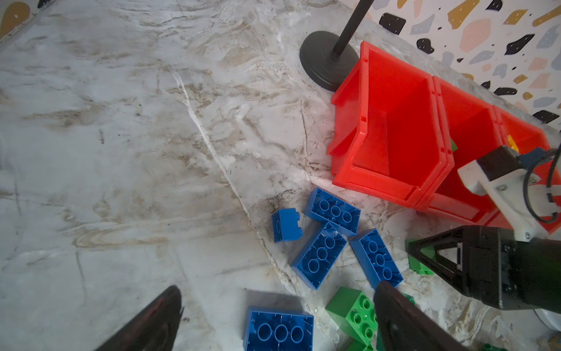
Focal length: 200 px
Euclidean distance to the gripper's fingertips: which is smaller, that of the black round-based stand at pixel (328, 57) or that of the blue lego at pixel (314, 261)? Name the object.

the blue lego

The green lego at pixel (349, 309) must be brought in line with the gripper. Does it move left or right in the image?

left

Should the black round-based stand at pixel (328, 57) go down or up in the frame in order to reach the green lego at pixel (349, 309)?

down

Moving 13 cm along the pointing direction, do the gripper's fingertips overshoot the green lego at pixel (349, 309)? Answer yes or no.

yes

